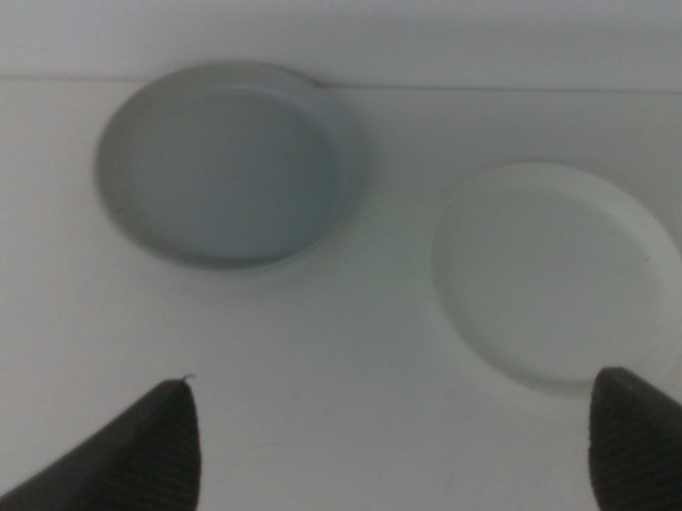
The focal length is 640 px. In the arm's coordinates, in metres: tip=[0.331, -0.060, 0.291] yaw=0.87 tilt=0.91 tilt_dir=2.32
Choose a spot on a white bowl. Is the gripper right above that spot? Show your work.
White bowl: at (561, 273)
Going straight down, the gripper lands: below the image
Gap right in the image ≈ 0.172 m
Gap up in the image ≈ 0.183 m
Image right, in the arm's axes = (cos(yaw), sin(yaw)) = (cos(0.87), sin(0.87)) = (0.645, 0.764)
Image up, in the arm's axes = (-sin(yaw), cos(yaw)) = (-0.764, 0.645)
Move = gap right · image right + gap up · image up = 0.172 · (0.645, 0.764) + 0.183 · (-0.764, 0.645) = (-0.029, 0.249) m
Goal = tip + move = (0.331, -0.060) + (-0.029, 0.249) = (0.302, 0.189) m
Distance to move = √((-0.029)² + 0.249²) = 0.251 m
Lined up (within 0.02 m)? 0.251 ≥ 0.02, so no
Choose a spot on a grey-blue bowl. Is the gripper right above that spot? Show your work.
Grey-blue bowl: at (222, 162)
Going straight down, the gripper lands: below the image
Gap right in the image ≈ -0.077 m
Gap up in the image ≈ 0.273 m
Image right, in the arm's axes = (cos(yaw), sin(yaw)) = (cos(0.87), sin(0.87)) = (0.645, 0.764)
Image up, in the arm's axes = (-sin(yaw), cos(yaw)) = (-0.764, 0.645)
Move = gap right · image right + gap up · image up = -0.077 · (0.645, 0.764) + 0.273 · (-0.764, 0.645) = (-0.258, 0.117) m
Goal = tip + move = (0.331, -0.060) + (-0.258, 0.117) = (0.073, 0.057) m
Distance to move = √((-0.258)² + 0.117²) = 0.283 m
Lined up (within 0.02 m)? 0.283 ≥ 0.02, so no
